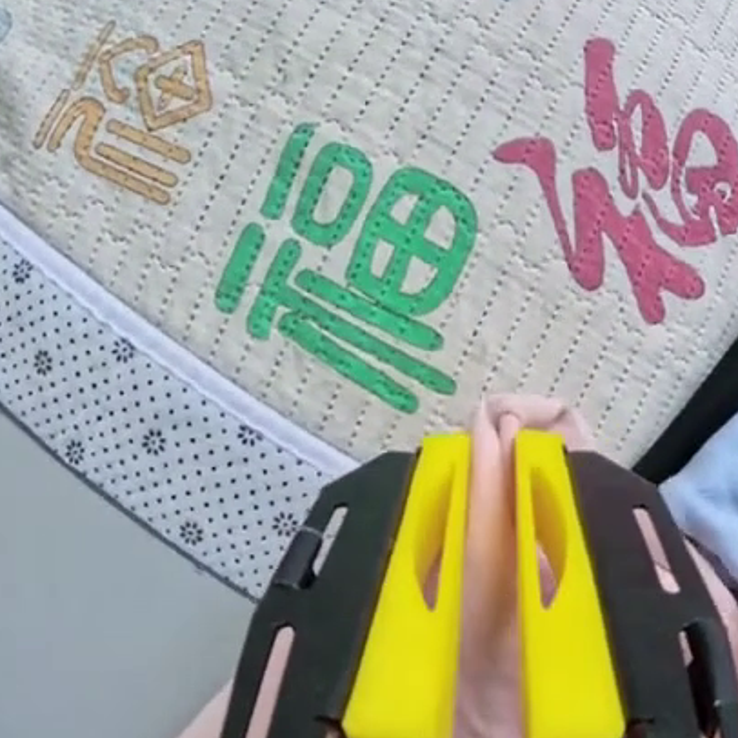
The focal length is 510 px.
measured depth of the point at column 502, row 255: 225 millimeters
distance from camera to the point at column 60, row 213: 228 millimeters
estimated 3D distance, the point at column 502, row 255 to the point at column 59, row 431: 226 millimeters
